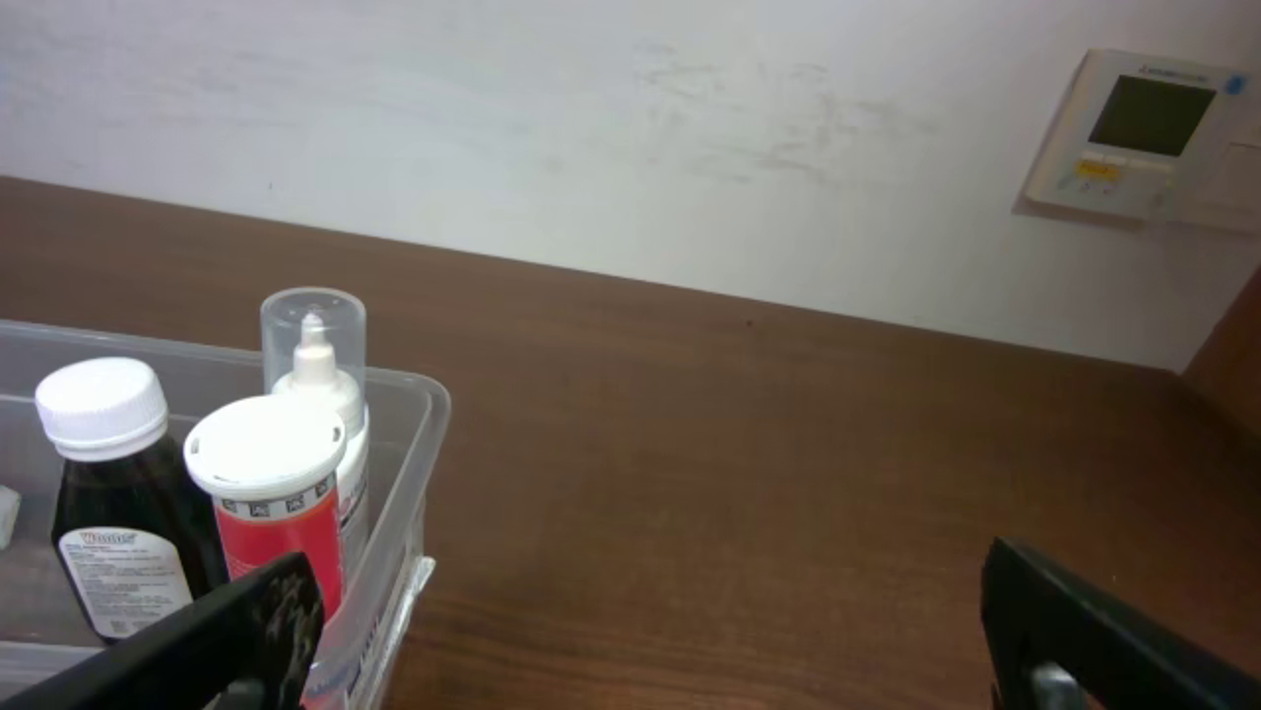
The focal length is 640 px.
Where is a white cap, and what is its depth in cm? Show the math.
Pixel: (99, 397)
Edges: (87, 362), (119, 459)
Size in pixels = √((119 − 87)² + (459 − 362)²) = 102 px
Actual size ≈ 3.3 cm
Distance from the camera = focal length × actual size / size in pixels = 640 × 3.3 / 102 = 20.7 cm
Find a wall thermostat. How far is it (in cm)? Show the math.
Pixel: (1139, 139)
Edges: (1122, 215), (1151, 56)
Size in pixels = √((1151 − 1122)² + (215 − 56)²) = 162 px
Actual size ≈ 12.6 cm
Distance from the camera = focal length × actual size / size in pixels = 640 × 12.6 / 162 = 49.8 cm
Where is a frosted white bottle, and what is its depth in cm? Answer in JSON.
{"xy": [322, 383], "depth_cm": 20.2}
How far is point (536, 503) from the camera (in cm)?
34.2
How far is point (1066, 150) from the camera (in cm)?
52.7
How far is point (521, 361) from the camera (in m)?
0.463
